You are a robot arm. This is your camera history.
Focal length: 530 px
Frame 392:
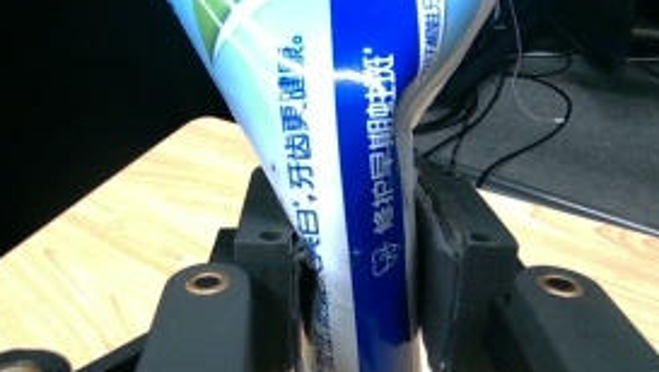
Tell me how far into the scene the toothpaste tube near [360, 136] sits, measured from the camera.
~3.0 inches
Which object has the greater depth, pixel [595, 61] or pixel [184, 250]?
pixel [595, 61]
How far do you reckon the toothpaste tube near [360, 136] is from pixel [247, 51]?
~0.8 inches
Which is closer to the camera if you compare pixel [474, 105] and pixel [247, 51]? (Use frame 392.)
pixel [247, 51]
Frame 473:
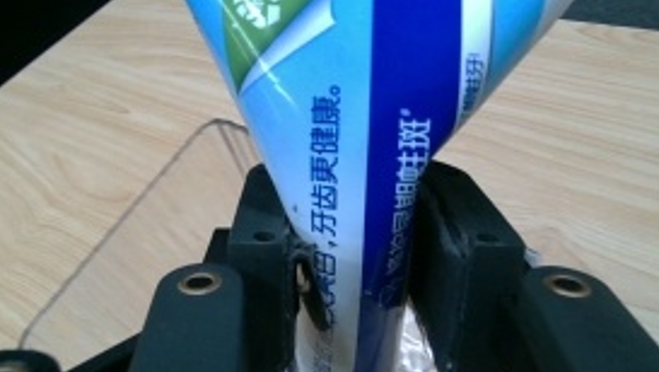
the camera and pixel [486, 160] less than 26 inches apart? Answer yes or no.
yes
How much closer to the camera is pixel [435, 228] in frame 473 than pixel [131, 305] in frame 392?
12.6 inches
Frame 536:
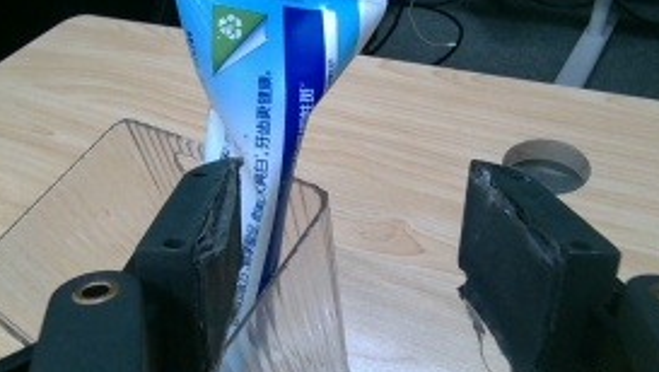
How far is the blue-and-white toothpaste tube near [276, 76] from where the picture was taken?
~5.1 inches
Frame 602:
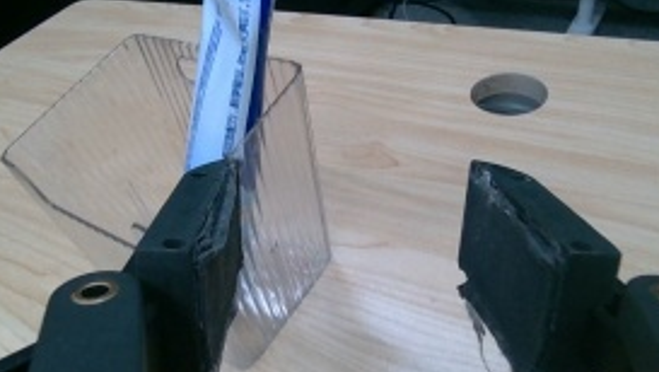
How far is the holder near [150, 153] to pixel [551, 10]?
~67.8 inches
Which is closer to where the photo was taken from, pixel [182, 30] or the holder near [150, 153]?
the holder near [150, 153]
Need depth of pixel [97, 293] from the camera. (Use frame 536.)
~2.8 inches
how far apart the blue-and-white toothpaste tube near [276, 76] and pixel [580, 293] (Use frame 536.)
~3.3 inches
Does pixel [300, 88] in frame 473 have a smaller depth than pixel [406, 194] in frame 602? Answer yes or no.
yes
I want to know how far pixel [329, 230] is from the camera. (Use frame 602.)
~11.8 inches
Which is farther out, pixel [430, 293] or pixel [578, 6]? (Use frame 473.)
pixel [578, 6]
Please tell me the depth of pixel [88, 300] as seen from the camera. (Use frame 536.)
~2.7 inches
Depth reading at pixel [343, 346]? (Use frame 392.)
~3.4 inches
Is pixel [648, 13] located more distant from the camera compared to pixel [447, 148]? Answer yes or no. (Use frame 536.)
yes
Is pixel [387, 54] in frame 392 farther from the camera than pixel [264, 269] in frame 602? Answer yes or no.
no
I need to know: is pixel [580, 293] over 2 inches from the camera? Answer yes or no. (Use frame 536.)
yes
